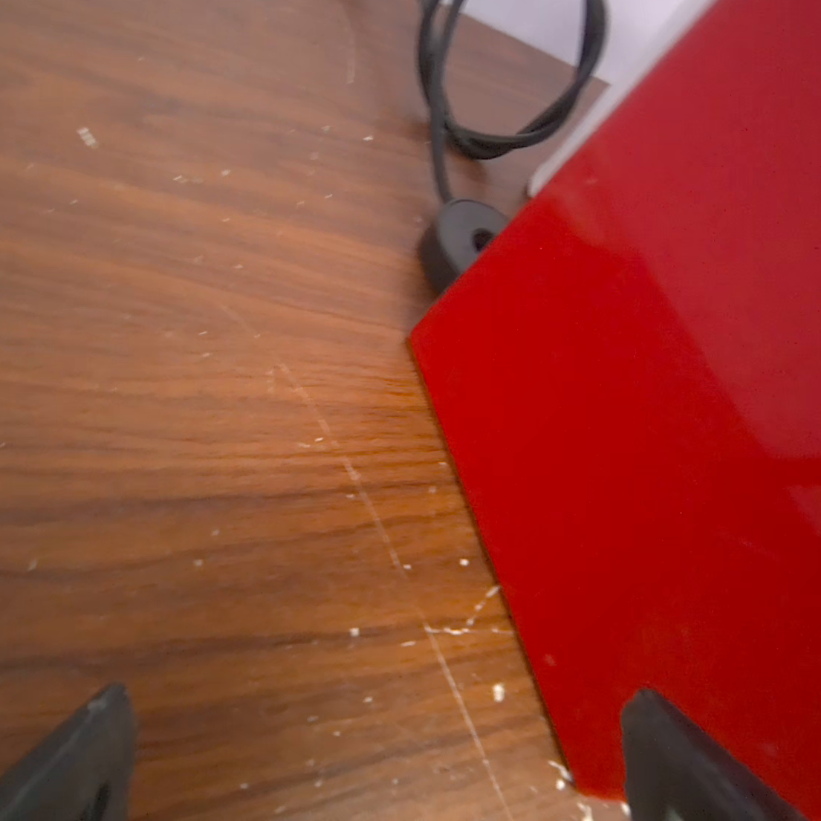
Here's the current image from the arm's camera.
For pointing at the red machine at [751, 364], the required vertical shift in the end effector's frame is up.
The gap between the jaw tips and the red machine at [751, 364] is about 11.3 centimeters.
